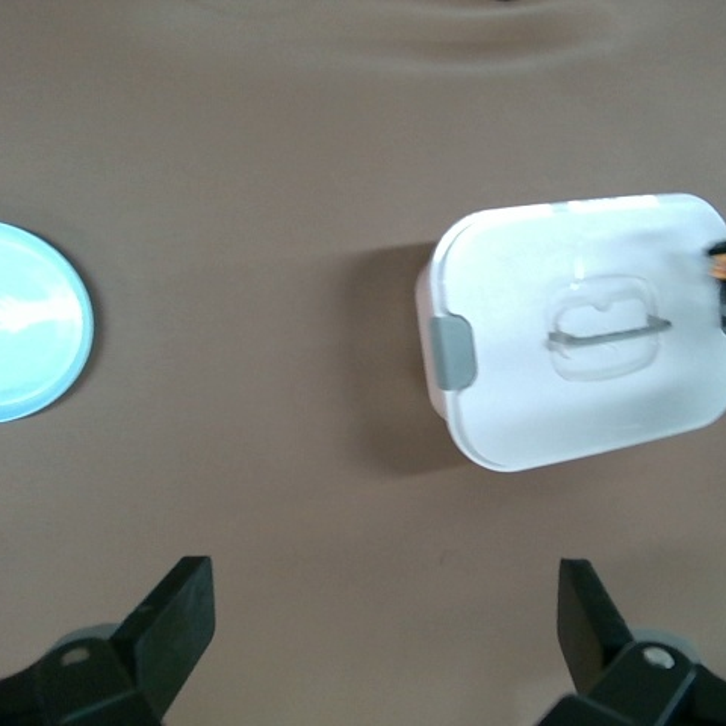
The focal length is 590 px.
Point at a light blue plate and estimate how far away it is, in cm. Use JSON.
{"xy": [12, 306], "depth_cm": 54.2}
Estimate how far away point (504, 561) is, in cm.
71.6
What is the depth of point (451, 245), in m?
0.508
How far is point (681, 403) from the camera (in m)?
0.589
